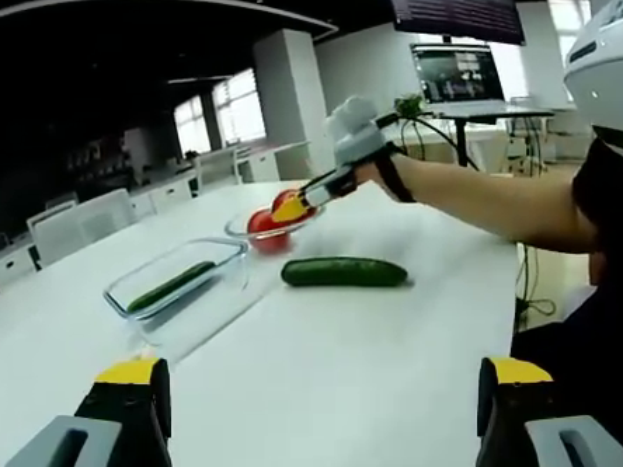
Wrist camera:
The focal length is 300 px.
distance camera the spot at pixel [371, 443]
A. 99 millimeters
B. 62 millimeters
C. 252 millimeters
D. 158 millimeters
D.
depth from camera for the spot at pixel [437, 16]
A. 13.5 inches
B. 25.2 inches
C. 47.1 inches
B.
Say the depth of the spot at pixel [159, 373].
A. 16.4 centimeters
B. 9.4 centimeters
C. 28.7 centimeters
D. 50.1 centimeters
B.
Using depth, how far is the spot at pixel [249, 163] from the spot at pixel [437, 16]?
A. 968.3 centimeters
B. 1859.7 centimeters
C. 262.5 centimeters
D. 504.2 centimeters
C.
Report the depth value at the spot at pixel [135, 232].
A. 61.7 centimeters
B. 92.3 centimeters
B.
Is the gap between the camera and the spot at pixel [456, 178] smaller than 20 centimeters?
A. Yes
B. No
B.
